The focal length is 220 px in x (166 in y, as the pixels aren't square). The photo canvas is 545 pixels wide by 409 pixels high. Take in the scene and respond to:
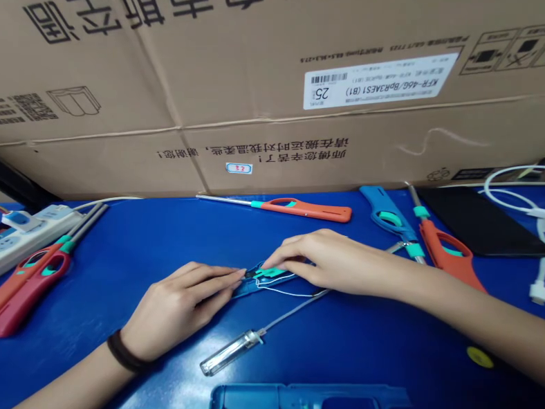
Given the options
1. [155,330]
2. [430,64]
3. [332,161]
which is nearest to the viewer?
[155,330]

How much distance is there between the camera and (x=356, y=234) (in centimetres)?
33.6

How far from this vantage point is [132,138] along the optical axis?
0.316m

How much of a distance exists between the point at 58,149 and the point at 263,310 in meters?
0.453

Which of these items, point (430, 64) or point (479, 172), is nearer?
point (430, 64)

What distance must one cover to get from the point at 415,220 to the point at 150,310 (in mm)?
357

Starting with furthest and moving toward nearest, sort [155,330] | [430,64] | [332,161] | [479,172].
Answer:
[479,172] → [332,161] → [430,64] → [155,330]

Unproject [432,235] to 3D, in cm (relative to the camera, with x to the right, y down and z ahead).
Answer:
(19.5, 5.1, 29.9)

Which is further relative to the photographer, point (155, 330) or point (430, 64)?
point (430, 64)

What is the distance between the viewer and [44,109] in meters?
0.276

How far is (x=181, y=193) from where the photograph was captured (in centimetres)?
41.9

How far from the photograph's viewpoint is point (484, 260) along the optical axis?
0.282 m

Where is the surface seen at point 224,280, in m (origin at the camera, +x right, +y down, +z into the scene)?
(-0.052, 0.108, 0.232)

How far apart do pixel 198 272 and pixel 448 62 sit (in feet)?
1.243

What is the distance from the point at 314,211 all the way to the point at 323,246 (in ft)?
0.528

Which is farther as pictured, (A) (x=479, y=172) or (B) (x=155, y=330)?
(A) (x=479, y=172)

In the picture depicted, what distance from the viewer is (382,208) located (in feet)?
1.159

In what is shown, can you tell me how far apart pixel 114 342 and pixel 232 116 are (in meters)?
0.346

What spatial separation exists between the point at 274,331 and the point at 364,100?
346 mm

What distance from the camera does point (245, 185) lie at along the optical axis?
1.319 feet

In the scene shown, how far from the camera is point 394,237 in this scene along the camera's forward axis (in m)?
0.327

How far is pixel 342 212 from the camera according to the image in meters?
0.345

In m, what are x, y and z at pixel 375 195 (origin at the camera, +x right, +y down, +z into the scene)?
(0.165, -0.019, 0.385)
